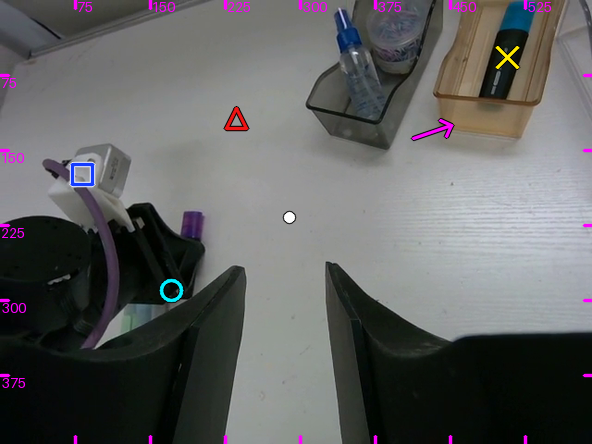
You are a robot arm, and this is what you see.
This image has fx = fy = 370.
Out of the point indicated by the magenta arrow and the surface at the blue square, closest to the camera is the surface at the blue square.
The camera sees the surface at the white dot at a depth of 15.8 in.
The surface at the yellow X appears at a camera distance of 13.2 in.
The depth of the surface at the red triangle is 18.4 in.
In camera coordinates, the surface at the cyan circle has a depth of 13.8 in.
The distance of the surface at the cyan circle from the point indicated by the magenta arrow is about 12.3 in.
